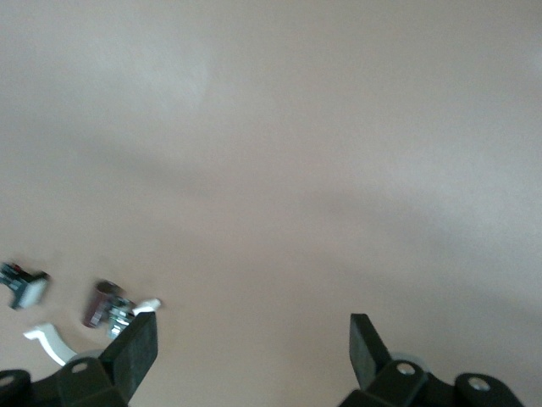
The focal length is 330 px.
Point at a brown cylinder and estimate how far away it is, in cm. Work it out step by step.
Location: (106, 290)
Edges: (86, 326), (112, 282)
Size in the image = sqrt((112 - 86)^2 + (326 - 282)^2) = 51 px
Physical size: about 6.7 cm
Distance = focal length * physical size / size in the image = 330 * 6.7 / 51 = 43.4 cm
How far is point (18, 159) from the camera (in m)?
0.438
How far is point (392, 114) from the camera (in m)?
0.404
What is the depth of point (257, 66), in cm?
40.0
